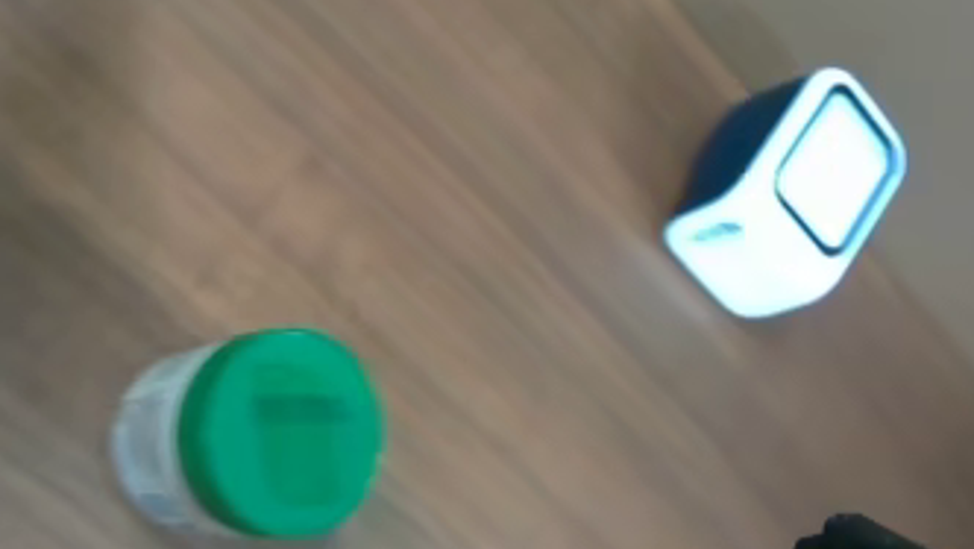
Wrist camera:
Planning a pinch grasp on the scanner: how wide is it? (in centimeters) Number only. 14.1
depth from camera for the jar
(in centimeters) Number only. 29.3
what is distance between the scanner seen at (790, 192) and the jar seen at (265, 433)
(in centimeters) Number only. 35.8
